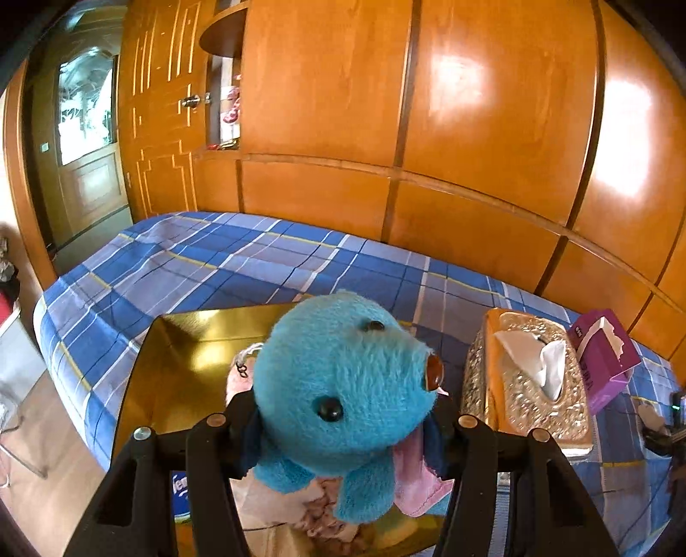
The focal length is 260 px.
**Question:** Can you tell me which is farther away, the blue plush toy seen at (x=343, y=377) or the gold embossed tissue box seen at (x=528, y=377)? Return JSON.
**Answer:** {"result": "gold embossed tissue box"}

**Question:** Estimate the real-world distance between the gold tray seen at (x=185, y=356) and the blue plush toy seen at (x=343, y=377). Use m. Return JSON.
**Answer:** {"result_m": 0.297}

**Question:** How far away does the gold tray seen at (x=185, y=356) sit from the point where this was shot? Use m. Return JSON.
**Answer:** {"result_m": 0.289}

